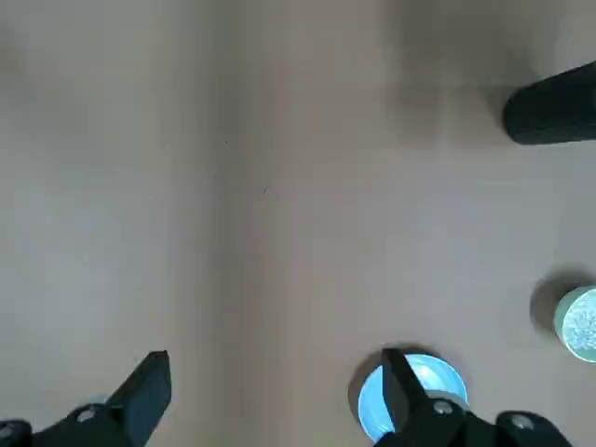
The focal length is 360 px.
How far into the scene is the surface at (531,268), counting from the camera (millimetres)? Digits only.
636
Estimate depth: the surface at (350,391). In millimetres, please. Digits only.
669
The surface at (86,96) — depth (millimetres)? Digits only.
585
